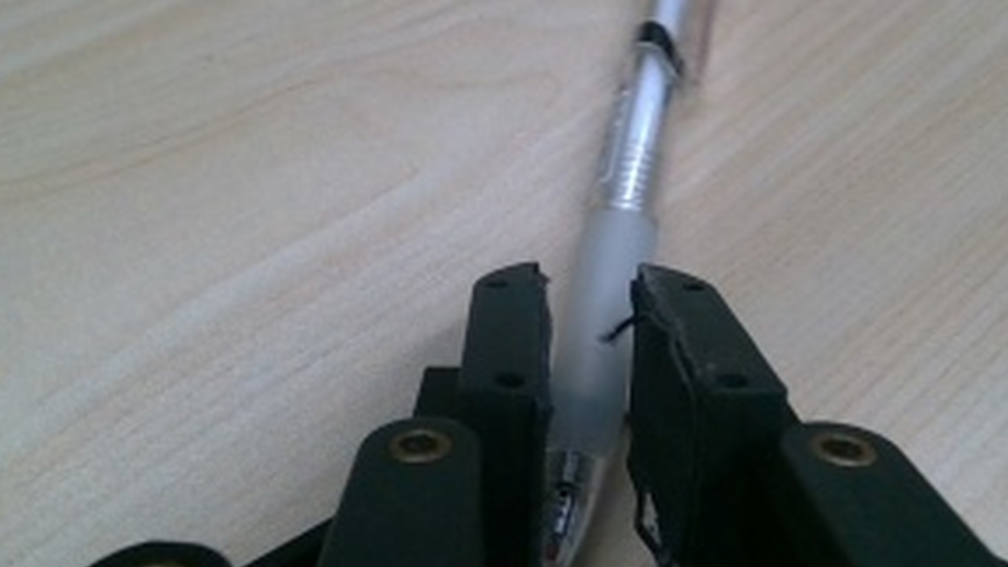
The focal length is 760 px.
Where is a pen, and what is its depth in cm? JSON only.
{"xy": [670, 40], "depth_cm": 14.5}
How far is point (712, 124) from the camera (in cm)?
14.3
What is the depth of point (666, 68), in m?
0.14
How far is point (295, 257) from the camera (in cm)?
12.3
